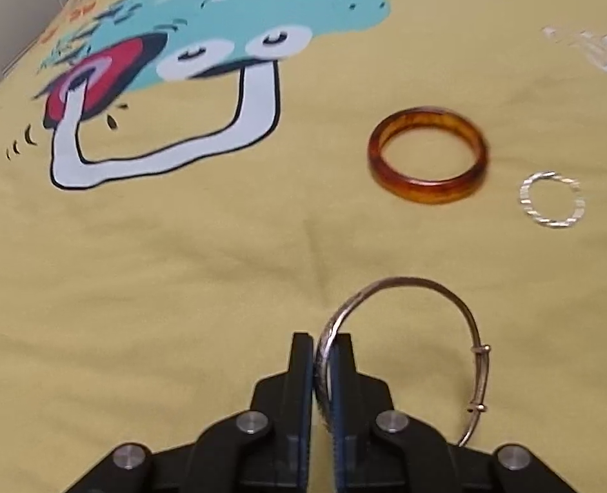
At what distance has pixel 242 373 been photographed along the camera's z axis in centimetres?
18.1

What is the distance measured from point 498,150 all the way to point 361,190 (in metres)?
0.095

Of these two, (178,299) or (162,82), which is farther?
(162,82)

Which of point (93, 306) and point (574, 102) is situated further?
point (574, 102)

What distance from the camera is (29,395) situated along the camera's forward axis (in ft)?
0.625

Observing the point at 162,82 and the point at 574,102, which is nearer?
the point at 574,102

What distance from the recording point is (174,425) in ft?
0.560

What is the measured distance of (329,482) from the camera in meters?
0.146

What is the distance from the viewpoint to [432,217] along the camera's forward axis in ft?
0.692

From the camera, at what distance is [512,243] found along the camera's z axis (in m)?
0.191

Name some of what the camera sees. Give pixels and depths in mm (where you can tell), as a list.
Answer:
- amber bangle (428, 164)
- bed (199, 297): 209 mm
- thin bangle (431, 303)

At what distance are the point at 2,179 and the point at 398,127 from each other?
418 millimetres

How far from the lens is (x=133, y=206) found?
0.260m

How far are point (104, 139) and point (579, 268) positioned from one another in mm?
379

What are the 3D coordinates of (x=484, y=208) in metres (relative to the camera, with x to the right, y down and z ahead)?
(0.102, -0.021, 0.207)

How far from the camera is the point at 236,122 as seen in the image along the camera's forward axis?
0.942ft

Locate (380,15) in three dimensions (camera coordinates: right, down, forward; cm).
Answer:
(8.1, -25.0, 37.1)

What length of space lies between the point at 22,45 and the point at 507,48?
5.127 feet
